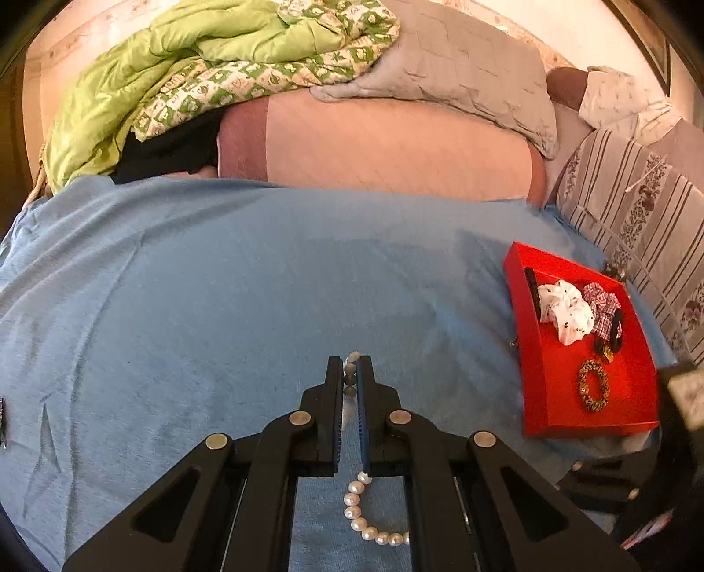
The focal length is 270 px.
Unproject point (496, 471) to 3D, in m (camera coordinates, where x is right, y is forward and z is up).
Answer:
(0.039, 0.051, -0.047)

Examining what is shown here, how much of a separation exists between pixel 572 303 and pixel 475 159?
1.294 feet

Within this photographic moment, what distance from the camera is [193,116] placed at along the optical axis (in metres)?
0.362

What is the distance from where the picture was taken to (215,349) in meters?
0.197

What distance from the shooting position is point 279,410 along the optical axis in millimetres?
173

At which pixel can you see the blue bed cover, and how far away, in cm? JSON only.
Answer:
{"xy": [220, 308], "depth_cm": 22.7}

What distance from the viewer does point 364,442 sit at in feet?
0.237

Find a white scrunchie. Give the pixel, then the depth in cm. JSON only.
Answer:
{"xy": [566, 310], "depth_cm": 21.2}

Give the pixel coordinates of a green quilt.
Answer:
(176, 66)

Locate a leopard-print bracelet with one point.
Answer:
[593,390]

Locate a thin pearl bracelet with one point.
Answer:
[368,535]

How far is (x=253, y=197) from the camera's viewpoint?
0.389 m

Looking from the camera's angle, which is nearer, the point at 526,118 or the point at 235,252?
the point at 235,252

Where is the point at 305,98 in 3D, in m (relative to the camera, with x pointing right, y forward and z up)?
(-0.080, 0.393, 0.354)

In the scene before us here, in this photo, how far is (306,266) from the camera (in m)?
0.284

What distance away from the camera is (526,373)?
0.202 meters

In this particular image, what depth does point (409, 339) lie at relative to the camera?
0.234m

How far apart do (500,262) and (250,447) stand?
38.4cm

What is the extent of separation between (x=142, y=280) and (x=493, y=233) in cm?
51.8

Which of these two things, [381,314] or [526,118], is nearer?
[381,314]

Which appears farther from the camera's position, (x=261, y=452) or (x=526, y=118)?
(x=526, y=118)

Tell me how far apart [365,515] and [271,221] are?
34.0 cm

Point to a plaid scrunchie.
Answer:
[601,308]
